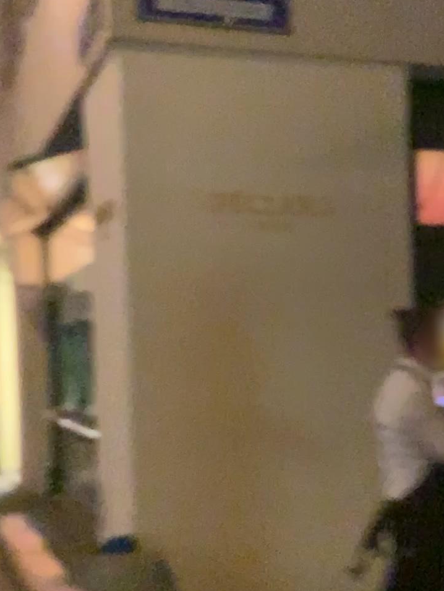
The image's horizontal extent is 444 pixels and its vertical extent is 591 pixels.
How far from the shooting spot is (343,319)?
12.4ft

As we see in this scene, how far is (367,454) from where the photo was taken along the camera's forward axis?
3.65 m

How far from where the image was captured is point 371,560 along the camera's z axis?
3671 millimetres

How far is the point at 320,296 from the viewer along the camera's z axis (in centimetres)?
389

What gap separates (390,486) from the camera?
353 centimetres
